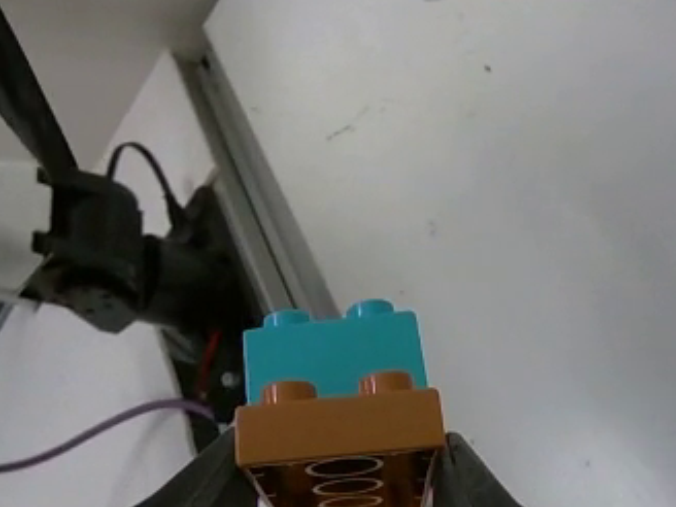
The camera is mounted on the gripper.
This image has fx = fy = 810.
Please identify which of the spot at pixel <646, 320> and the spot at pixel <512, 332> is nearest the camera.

the spot at pixel <646, 320>

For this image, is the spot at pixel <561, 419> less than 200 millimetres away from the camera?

no

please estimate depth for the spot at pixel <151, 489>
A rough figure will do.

approximately 617 millimetres

